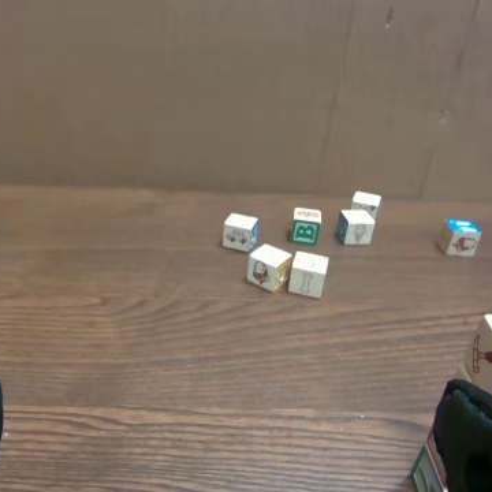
<question>Should the end effector go left or right so it's aligned with the pale cube at (309, 264)? Return JSON.</question>
<answer>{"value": "right"}</answer>
<question>how much to nudge the hand left or right for the wooden cube at (269, 264)
Use cm. Return JSON. Positive means right.</question>
<answer>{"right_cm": 6.4}</answer>
<question>How far past the fingertips, in the pointing direction, is the wooden cube at (269, 264), in cm? Return JSON.</question>
<answer>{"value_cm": 28.5}</answer>
<question>How far is the pale cube at (309, 264) in front of your fingers, counting only the direction they point, in cm? Return JSON.</question>
<answer>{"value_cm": 28.6}</answer>
